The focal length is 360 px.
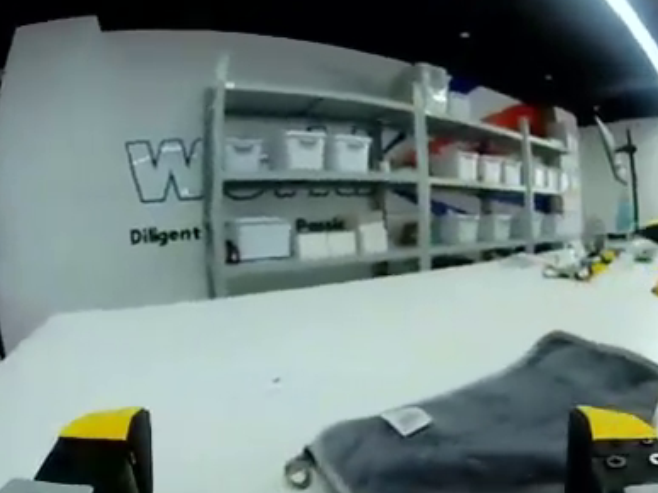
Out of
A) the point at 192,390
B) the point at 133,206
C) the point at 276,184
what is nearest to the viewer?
the point at 192,390

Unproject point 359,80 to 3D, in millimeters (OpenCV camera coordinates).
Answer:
(266, -1545, 3107)

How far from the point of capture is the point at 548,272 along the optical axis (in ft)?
3.40

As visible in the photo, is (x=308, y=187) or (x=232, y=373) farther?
(x=308, y=187)

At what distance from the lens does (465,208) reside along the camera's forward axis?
3811mm

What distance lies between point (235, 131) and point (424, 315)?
229.9 cm

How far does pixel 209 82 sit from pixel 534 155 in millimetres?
3952

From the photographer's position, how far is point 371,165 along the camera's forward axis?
3.13 metres

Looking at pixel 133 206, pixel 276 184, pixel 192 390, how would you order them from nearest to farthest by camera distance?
pixel 192 390 → pixel 133 206 → pixel 276 184

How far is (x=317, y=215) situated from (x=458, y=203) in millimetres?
1716

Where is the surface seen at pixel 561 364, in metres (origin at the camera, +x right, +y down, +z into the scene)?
(0.252, 0.129, 0.318)

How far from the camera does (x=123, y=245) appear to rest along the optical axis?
2.25m

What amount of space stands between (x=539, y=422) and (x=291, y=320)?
1.799 ft

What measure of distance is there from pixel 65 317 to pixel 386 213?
279.7cm

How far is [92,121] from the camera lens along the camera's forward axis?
6.752ft

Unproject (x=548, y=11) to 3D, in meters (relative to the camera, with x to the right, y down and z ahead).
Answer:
(1.889, -2.118, 2.240)

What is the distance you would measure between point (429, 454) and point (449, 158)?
119.88 inches

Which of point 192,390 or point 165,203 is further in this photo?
point 165,203

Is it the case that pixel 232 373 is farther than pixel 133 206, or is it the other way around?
pixel 133 206

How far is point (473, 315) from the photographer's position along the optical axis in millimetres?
680

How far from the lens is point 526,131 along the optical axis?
3220 millimetres

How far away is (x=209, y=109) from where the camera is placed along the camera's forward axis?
2.47 meters

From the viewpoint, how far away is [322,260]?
96.34 inches
